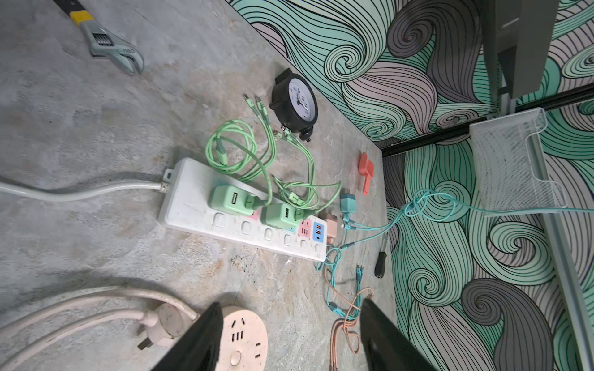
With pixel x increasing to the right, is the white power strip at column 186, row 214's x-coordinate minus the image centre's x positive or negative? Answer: negative
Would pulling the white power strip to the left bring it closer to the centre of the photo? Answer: no
